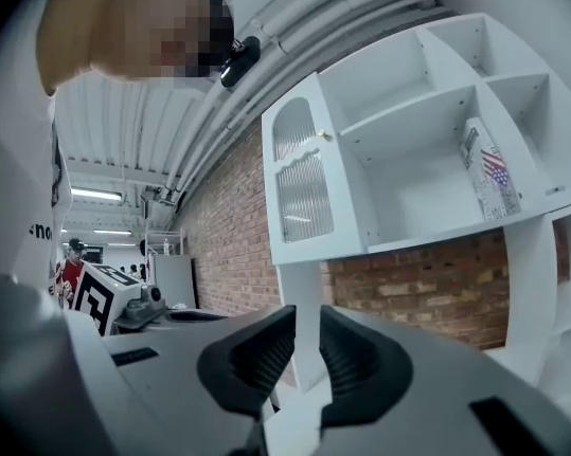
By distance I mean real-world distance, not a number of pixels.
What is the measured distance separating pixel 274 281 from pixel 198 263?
1.617 meters

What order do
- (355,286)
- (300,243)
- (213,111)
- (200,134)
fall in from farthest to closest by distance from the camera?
(200,134) → (213,111) → (355,286) → (300,243)

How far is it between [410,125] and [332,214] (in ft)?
1.123

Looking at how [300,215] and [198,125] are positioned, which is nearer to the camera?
[300,215]

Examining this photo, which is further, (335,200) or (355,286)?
(355,286)

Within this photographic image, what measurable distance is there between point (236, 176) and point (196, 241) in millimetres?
1317

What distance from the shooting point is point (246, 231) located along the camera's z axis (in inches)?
48.75

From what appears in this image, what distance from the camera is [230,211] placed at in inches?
57.12

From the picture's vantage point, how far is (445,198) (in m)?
0.356

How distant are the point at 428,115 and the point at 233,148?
5.399ft

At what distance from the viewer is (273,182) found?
1.753 ft

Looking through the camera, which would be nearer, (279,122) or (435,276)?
(435,276)

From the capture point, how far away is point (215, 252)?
1.667m

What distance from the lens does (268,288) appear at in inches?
40.42

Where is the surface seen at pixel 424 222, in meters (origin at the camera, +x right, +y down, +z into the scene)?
(0.444, -0.018, 0.405)

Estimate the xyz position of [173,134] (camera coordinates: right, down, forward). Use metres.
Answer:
(-1.468, -1.176, 1.714)

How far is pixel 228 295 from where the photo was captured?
1446mm

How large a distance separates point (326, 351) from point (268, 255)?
96.0 centimetres

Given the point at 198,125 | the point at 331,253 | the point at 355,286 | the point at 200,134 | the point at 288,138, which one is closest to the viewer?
the point at 331,253

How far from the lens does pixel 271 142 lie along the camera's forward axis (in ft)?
1.854

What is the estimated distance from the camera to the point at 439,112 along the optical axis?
0.249 m

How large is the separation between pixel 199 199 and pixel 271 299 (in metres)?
1.868

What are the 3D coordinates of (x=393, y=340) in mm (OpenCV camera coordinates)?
(50, 55, 57)
